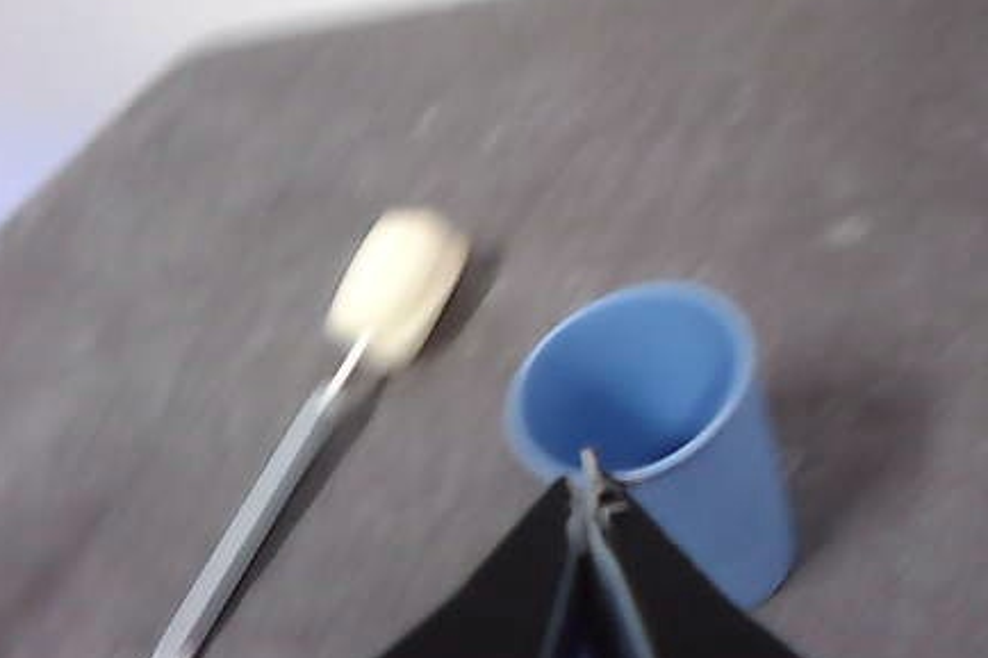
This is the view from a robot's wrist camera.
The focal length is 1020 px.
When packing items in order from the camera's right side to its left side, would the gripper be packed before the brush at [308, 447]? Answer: Yes
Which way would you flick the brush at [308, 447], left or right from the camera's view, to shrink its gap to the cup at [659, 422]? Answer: Right
